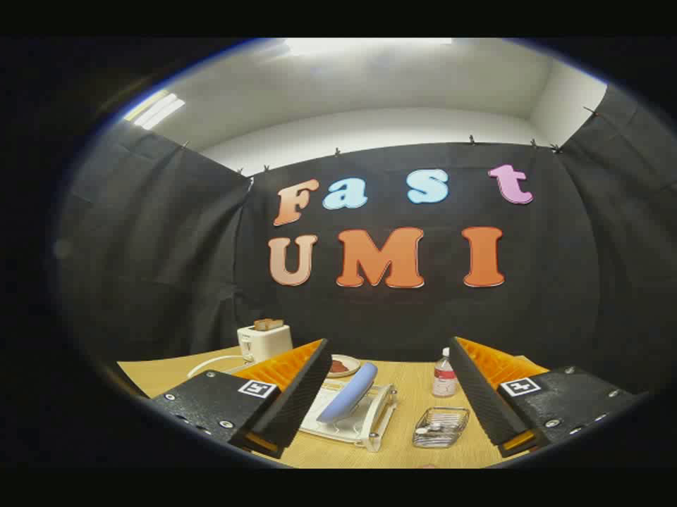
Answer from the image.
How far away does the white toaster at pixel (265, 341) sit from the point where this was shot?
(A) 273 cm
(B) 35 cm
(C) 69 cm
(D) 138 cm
(C) 69 cm
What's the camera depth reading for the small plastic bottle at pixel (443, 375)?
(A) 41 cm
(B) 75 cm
(A) 41 cm
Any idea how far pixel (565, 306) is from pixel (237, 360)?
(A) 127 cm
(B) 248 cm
(A) 127 cm
